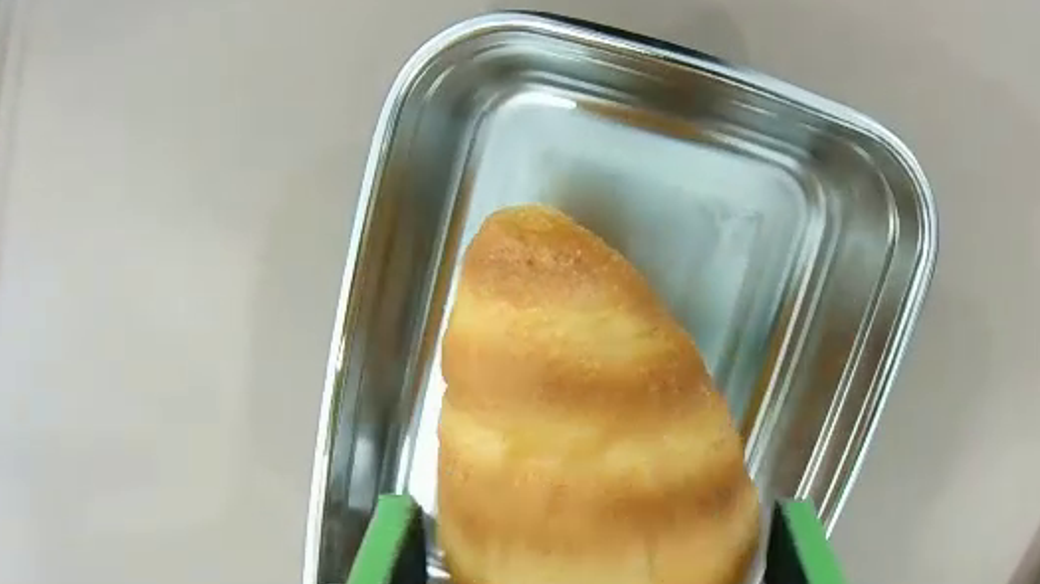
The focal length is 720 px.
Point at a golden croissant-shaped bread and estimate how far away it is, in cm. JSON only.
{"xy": [597, 505], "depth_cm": 11.4}
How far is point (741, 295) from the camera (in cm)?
20.8
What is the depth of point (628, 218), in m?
0.202
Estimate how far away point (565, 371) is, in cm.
11.5
